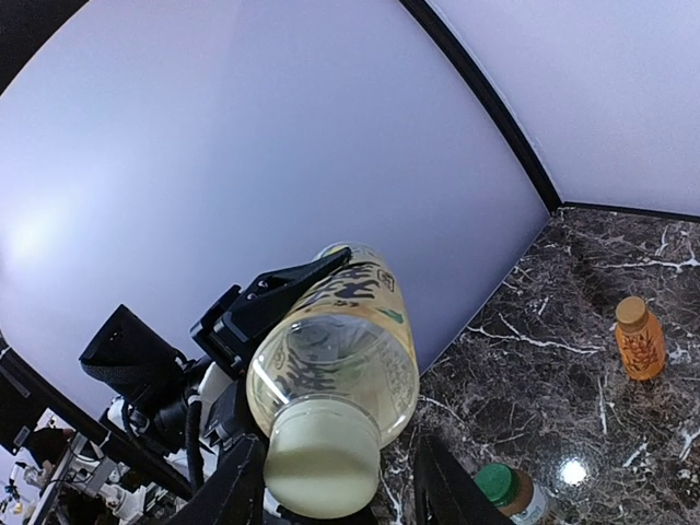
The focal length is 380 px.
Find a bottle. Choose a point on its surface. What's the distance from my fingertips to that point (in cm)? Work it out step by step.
Where the fingertips would meet: at (341, 453), depth ≈ 9.4 cm
Bottle: at (331, 380), depth ≈ 11.2 cm
Ahead = object depth - fingertip depth = 11.2 - 9.4 = 1.8 cm
Right of the fingertips ≈ -0.3 cm
Down from the fingertips ≈ -1.6 cm
Distance = sqrt(ahead^2 + right^2 + down^2) = sqrt(1.8^2 + (-0.3)^2 + (-1.6)^2) = 2.4 cm
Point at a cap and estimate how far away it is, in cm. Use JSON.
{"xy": [322, 464], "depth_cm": 7.8}
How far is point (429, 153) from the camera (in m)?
0.671
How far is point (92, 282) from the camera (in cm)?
53.1
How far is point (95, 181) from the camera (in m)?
0.506
